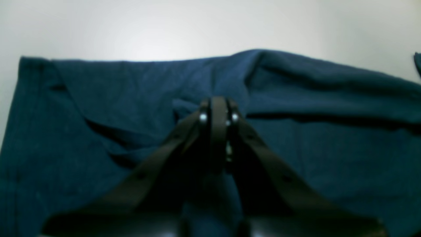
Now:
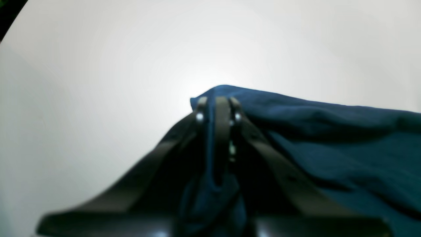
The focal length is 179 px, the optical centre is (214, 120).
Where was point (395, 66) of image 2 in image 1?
out of view
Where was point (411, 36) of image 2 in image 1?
out of view
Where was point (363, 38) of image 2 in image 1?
out of view
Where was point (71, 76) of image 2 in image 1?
out of view
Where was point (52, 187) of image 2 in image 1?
out of view
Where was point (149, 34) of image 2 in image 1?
out of view
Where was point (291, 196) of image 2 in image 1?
on the gripper
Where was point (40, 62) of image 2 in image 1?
out of view
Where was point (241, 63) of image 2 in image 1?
out of view
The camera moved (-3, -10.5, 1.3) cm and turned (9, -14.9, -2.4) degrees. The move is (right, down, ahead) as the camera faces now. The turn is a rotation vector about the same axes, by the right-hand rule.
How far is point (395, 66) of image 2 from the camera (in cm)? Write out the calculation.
Match in image 1: out of view, so can't triangulate
Estimated depth: about 22.5 cm
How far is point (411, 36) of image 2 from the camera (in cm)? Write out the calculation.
Match in image 1: out of view, so can't triangulate
Estimated depth: about 24.6 cm
